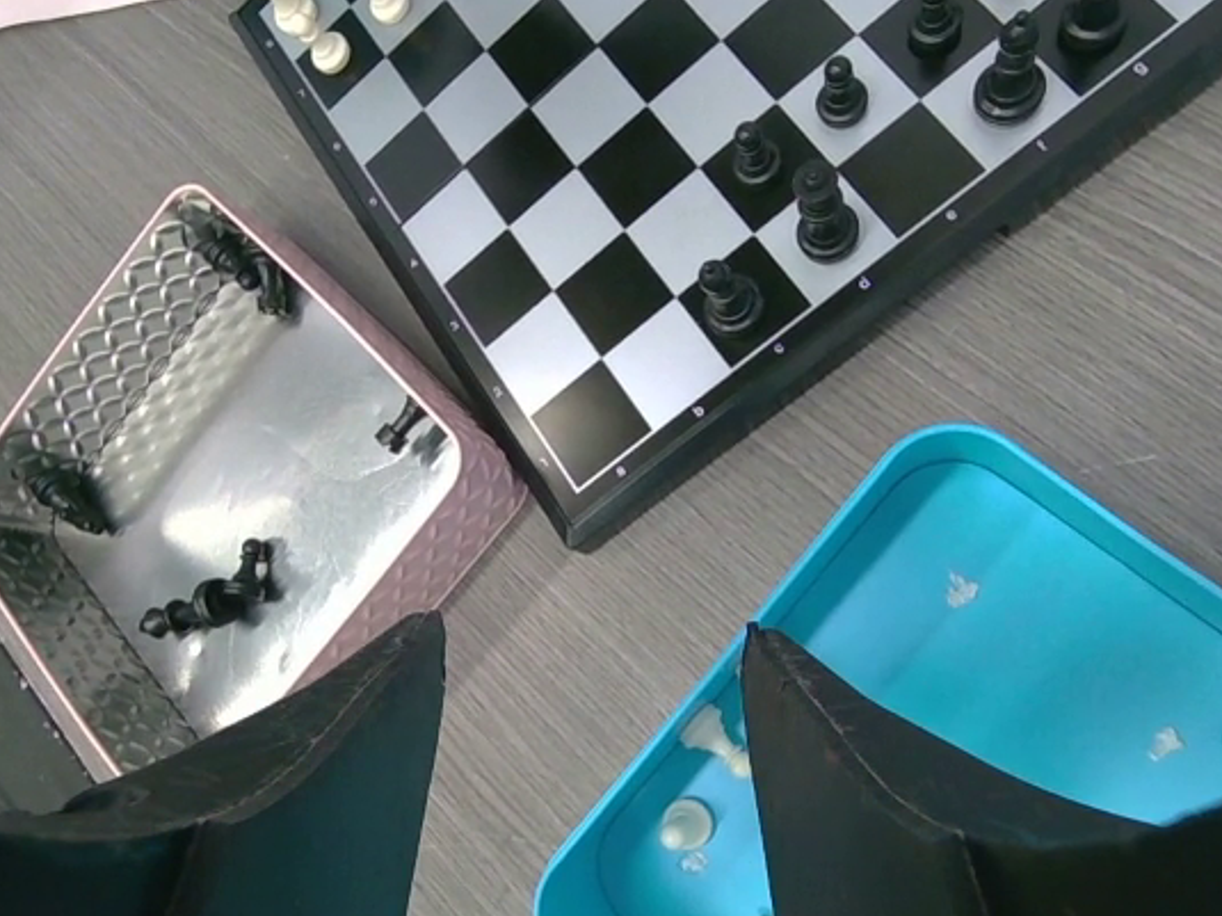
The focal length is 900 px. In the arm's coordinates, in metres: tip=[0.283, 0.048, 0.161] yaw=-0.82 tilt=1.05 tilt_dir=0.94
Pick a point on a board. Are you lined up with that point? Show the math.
Board: pixel (524, 140)
Spot straight below the gripper: (743, 655)
Error right in the image ≈ -0.074 m
Error up in the image ≈ 0.182 m
Image right, in the arm's axes = (cos(yaw), sin(yaw)) = (cos(-0.82), sin(-0.82)) = (0.682, -0.731)
Image up, in the arm's axes = (-sin(yaw), cos(yaw)) = (0.731, 0.682)
Move = error right × image right + error up × image up = -0.074 × (0.682, -0.731) + 0.182 × (0.731, 0.682) = (0.083, 0.178) m
New position = tip + move = (0.283, 0.048) + (0.083, 0.178) = (0.366, 0.226) m
Distance to move = √(0.083² + 0.178²) = 0.196 m
Lined up (within 0.02 m)? 0.196 ≥ 0.02, so no
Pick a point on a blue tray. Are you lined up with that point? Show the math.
Blue tray: pixel (971, 590)
Spot straight below the gripper: (743, 655)
Error right in the image ≈ 0.069 m
Error up in the image ≈ 0.019 m
Image right, in the arm's axes = (cos(yaw), sin(yaw)) = (cos(-0.82), sin(-0.82)) = (0.682, -0.731)
Image up, in the arm's axes = (-sin(yaw), cos(yaw)) = (0.731, 0.682)
Move = error right × image right + error up × image up = 0.069 × (0.682, -0.731) + 0.019 × (0.731, 0.682) = (0.061, -0.037) m
New position = tip + move = (0.283, 0.048) + (0.061, -0.037) = (0.344, 0.011) m
Distance to move = √(0.061² + (-0.037)²) = 0.071 m
Lined up (within 0.02 m)? 0.071 ≥ 0.02, so no
